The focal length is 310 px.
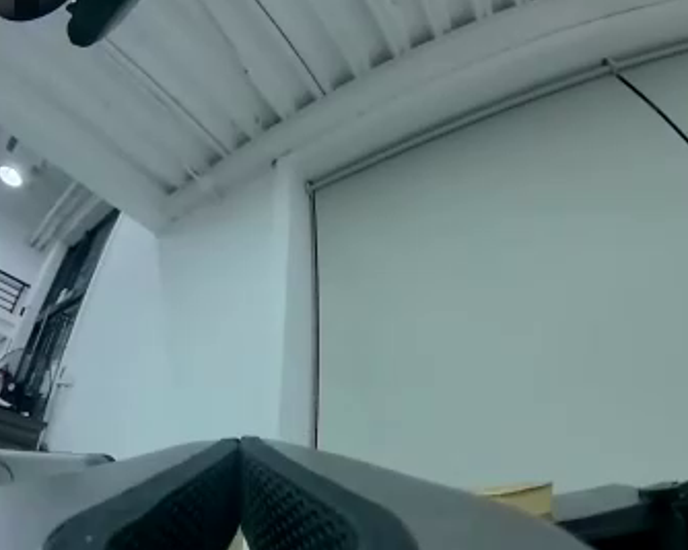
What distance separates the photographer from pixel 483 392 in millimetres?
1018

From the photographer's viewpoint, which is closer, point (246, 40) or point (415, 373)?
point (415, 373)

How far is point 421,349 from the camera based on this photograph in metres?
1.178

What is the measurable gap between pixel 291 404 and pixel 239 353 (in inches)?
12.67

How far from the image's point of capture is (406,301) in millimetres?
1305

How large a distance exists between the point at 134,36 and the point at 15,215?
22.935 feet

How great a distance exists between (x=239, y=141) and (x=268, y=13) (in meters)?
0.865

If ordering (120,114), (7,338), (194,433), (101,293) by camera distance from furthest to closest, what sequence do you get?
(7,338)
(101,293)
(120,114)
(194,433)

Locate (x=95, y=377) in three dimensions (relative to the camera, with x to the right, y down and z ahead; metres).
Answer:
(-1.675, 0.742, 1.641)

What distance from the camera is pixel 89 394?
1586 mm

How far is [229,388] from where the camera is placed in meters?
1.154

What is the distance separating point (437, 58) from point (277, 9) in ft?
2.849

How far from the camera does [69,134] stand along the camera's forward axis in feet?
4.892

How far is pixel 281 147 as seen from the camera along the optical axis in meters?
1.858

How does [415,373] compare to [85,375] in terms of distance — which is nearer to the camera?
[415,373]

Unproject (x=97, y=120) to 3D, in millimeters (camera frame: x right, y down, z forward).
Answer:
(-1624, -1135, 1595)

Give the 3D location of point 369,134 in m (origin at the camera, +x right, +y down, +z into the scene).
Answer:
(0.169, -0.770, 1.718)

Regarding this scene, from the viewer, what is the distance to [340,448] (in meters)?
1.089

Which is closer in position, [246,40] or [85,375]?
[246,40]

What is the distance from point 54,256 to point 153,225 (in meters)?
5.629

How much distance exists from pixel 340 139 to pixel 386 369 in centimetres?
124.2

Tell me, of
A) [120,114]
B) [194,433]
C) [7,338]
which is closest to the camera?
[194,433]

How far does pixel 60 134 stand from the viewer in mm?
1432
